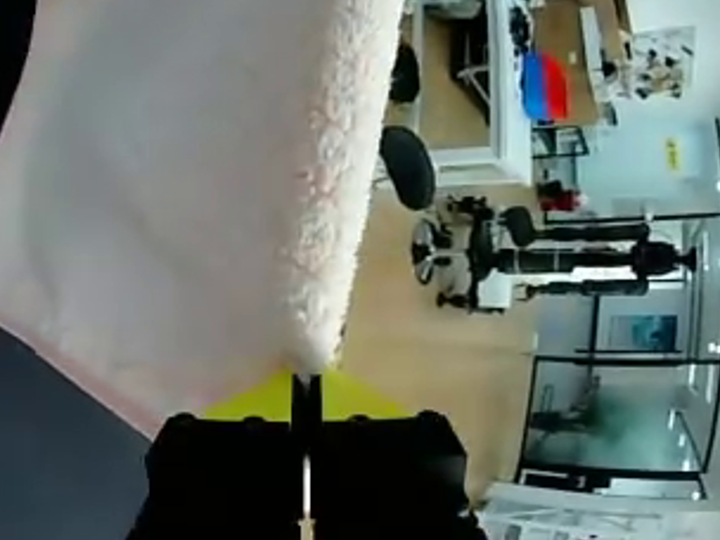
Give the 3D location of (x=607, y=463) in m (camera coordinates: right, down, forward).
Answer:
(2.347, 1.885, 4.067)

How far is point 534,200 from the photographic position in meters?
4.377

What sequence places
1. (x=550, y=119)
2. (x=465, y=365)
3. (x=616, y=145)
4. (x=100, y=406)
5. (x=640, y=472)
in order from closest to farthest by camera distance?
(x=100, y=406) → (x=550, y=119) → (x=465, y=365) → (x=640, y=472) → (x=616, y=145)

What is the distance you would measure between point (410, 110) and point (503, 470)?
348.0cm

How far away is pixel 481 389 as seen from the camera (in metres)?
3.527

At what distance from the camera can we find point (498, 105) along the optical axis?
1.671 metres

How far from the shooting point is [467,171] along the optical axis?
181.1 cm

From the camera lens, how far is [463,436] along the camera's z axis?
10.804 ft

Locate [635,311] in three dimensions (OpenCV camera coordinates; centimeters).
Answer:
(268.4, 48.1, 432.6)

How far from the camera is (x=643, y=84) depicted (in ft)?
11.761

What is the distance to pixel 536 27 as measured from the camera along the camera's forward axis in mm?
2487

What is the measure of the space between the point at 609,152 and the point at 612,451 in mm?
2898

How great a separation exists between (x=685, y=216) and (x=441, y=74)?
308.4 centimetres

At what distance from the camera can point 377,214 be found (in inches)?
90.07

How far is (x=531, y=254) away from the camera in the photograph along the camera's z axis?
2785mm

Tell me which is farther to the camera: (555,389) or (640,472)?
(555,389)

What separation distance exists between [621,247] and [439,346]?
121.1 centimetres

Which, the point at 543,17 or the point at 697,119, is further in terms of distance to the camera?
the point at 697,119

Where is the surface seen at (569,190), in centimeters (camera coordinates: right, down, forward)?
(205.3, -71.3, 451.8)

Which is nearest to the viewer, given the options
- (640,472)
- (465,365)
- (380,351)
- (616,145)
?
(380,351)

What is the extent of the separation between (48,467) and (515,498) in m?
4.061

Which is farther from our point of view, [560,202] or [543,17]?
[560,202]

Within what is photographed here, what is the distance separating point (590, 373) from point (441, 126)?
9.937 ft
